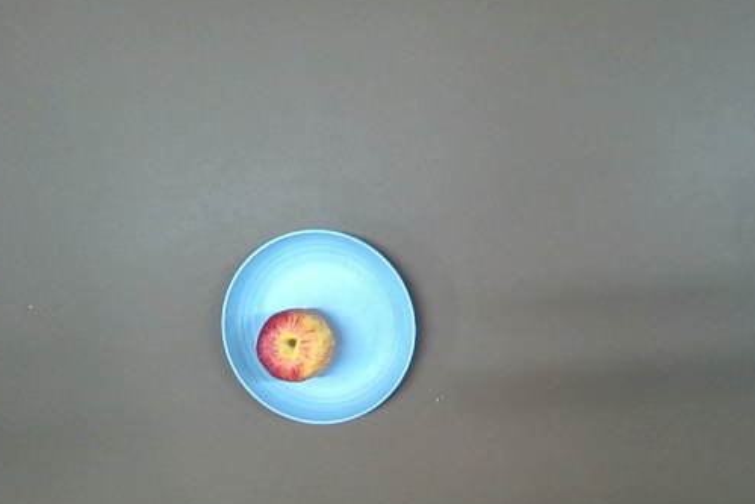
<question>Compute the norm of the vector from the blue plate at x=329, y=271 to the apple at x=295, y=342. Answer in centimeters. Just the number.</question>
<answer>8.9</answer>
<question>To grasp the apple at x=295, y=342, what opening width is needed, in centimeters? Just the number.</question>
<answer>7.3</answer>
<question>For my lab report, what is the width of the blue plate, in centimeters? Just the number.</question>
<answer>19.9</answer>
